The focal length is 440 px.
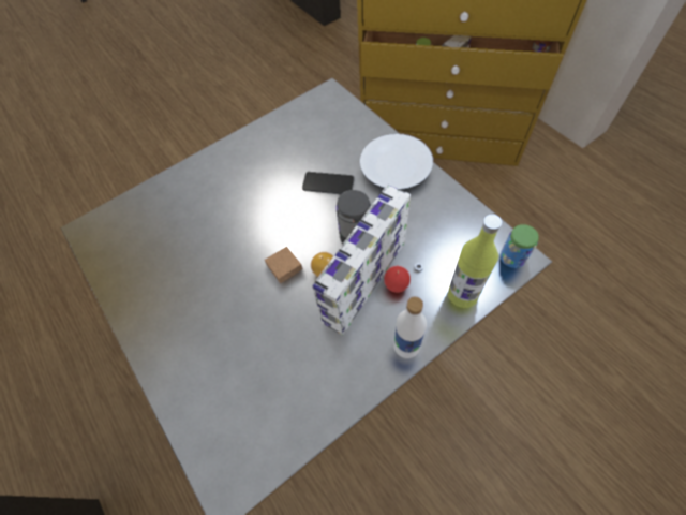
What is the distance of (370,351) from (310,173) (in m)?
0.55

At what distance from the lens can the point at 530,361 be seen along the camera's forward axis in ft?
5.63

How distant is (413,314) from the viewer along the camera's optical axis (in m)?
0.80

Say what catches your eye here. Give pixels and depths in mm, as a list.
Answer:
- plate (396, 161): 1268 mm
- box (362, 260): 883 mm
- bottle (475, 265): 870 mm
- phone (327, 182): 1238 mm

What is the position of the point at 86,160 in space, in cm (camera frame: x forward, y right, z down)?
(241.1, -141.4, -53.4)

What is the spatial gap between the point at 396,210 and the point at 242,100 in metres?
1.97

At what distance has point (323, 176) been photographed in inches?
49.23

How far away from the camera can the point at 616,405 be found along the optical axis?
5.301 feet

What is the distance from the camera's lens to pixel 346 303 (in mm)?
919

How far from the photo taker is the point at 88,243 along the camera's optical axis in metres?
1.19

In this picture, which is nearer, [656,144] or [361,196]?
[361,196]

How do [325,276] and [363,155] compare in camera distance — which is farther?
[363,155]

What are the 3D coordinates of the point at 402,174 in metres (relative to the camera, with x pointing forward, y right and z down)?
(1.242, 0.169, -0.236)

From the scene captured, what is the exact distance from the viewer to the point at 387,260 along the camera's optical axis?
1.06 metres

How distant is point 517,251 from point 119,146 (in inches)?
89.54

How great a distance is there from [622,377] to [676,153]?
1256 millimetres

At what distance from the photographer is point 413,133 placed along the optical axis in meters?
2.13

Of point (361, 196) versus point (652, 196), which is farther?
point (652, 196)
